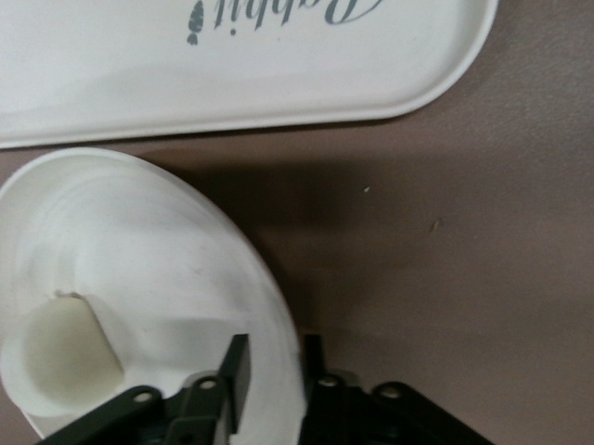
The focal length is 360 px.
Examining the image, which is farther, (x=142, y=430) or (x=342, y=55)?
(x=342, y=55)

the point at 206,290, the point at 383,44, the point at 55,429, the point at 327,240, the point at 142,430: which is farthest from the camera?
the point at 55,429

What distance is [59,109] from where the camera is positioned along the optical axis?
0.18 m

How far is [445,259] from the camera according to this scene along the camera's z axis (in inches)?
5.38

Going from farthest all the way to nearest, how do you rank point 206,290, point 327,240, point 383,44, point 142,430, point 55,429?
1. point 55,429
2. point 206,290
3. point 327,240
4. point 383,44
5. point 142,430

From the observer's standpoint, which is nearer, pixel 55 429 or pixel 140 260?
pixel 140 260

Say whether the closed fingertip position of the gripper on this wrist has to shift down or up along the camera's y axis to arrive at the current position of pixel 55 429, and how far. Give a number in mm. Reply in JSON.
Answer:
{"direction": "down", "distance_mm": 57}

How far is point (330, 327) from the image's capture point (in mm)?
159

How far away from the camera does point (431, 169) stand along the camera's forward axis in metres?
0.13

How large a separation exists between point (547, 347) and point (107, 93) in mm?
215

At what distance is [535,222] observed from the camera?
0.12 m

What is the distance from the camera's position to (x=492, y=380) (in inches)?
5.53

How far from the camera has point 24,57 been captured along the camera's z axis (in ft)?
0.59

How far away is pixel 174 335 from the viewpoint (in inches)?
7.29

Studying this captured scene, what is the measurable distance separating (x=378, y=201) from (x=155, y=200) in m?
0.10

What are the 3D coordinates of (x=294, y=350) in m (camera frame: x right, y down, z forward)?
(-0.002, 0.054, 0.153)

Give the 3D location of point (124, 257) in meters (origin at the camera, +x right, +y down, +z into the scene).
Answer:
(-0.089, 0.017, 0.182)

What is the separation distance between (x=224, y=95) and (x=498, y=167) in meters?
0.11

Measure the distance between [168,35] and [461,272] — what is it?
15.5 centimetres

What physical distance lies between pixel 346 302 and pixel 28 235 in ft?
0.55

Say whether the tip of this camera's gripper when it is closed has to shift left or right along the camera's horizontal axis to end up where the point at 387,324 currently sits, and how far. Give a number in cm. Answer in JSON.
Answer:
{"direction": "right", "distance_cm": 4.8}

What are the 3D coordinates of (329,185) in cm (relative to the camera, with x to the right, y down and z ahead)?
(1.2, -1.5, 14.6)

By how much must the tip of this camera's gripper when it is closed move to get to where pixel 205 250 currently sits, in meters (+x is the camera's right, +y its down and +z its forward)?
(-0.032, -0.047, 0.001)

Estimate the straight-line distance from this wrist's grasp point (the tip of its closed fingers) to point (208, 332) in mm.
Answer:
37

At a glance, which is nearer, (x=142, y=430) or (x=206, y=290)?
(x=142, y=430)

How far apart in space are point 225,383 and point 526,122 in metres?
0.13

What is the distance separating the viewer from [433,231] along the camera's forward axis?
13.6 centimetres
